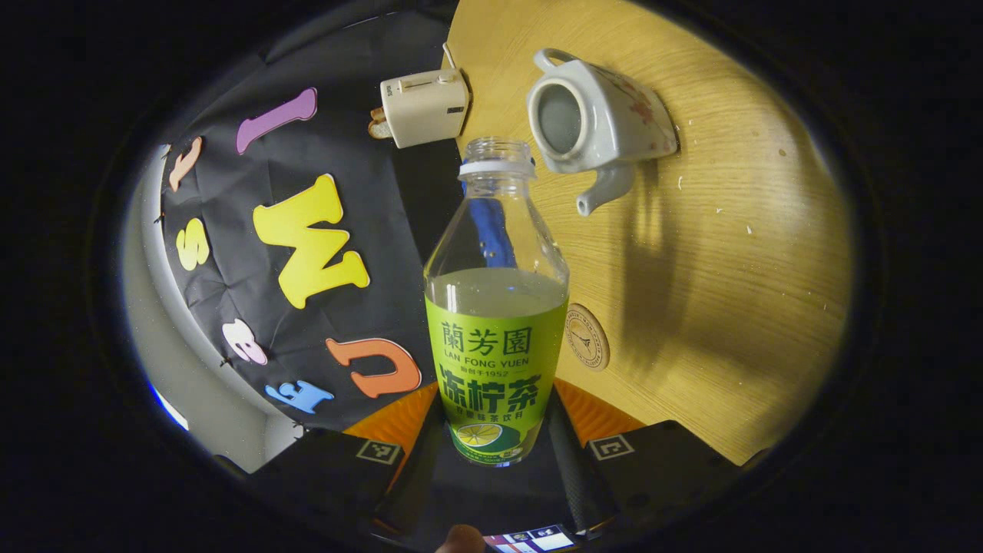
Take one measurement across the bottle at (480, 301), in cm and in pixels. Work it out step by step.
Real size ≈ 5.3 cm
Endpoints: (425, 300), (567, 305)
Size in the image = √((567 − 425)² + (305 − 300)²) = 142 px
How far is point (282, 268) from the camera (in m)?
0.54
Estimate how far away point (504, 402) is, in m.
0.09
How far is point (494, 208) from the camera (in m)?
0.09
